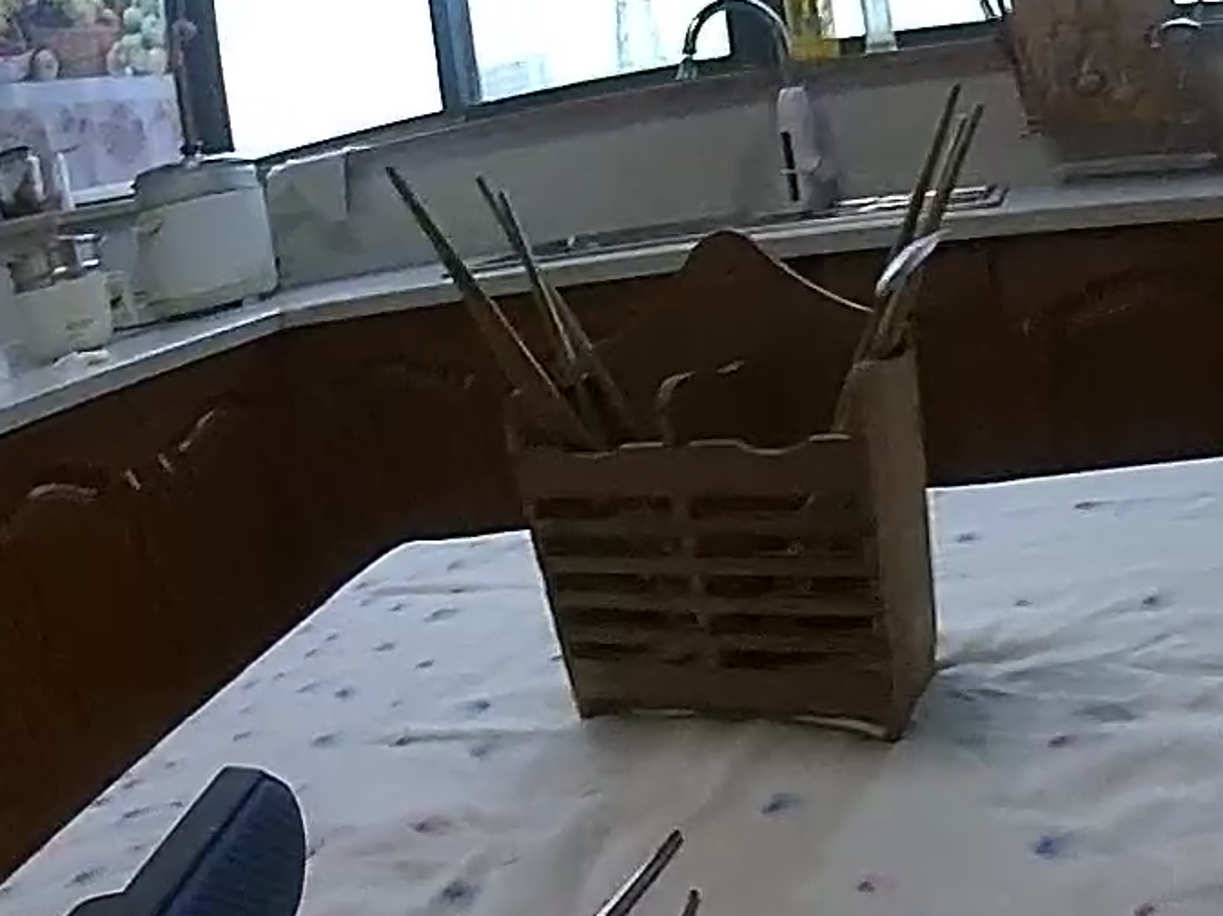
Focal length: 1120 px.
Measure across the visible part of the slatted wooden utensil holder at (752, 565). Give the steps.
Real size ≈ 19.1 cm
Opposite edges: (704, 241), (734, 715)
Size in pixels = √((734 − 704)² + (715 − 241)²) = 475 px
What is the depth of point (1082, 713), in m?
0.394
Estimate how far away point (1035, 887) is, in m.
0.306
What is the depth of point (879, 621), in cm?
39.6
